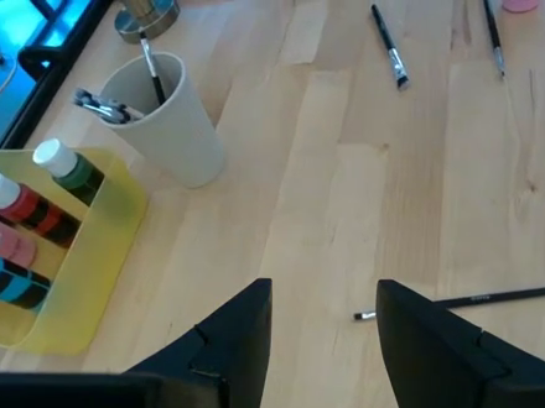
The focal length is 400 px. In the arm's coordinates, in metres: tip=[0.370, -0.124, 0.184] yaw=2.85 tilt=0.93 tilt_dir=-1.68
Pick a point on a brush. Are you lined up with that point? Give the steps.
Brush: pixel (462, 301)
Where the gripper would land if it went straight down: (373, 402)
Gap right in the picture ≈ 0.068 m
Gap up in the picture ≈ 0.061 m
Picture right, in the arm's axes = (cos(yaw), sin(yaw)) = (cos(2.85), sin(2.85)) = (-0.958, 0.287)
Picture up, in the arm's axes = (-sin(yaw), cos(yaw)) = (-0.287, -0.958)
Move = gap right * picture right + gap up * picture up = 0.068 * (-0.958, 0.287) + 0.061 * (-0.287, -0.958) = (-0.083, -0.039) m
Goal = tip + move = (0.370, -0.124) + (-0.083, -0.039) = (0.287, -0.163) m
Length of the move = sqrt((-0.083)^2 + (-0.039)^2) = 0.092 m
Lined up (within 0.02 m)? 0.092 >= 0.02, so no
